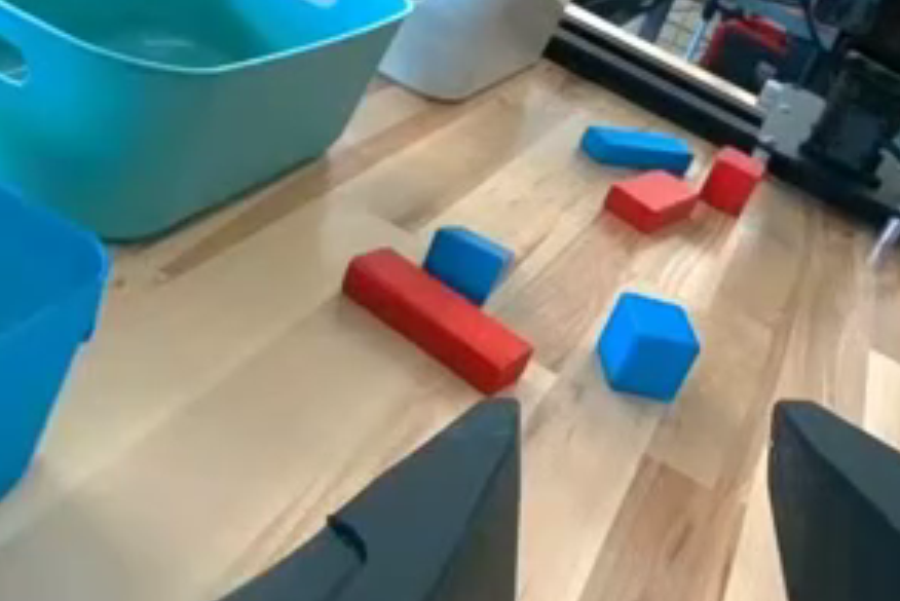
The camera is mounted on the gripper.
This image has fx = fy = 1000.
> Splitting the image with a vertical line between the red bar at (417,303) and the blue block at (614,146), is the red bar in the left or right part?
Left
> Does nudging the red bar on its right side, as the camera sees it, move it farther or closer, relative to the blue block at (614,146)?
Farther
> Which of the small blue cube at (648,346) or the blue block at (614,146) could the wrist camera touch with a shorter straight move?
The small blue cube
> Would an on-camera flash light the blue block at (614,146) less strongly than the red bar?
Yes
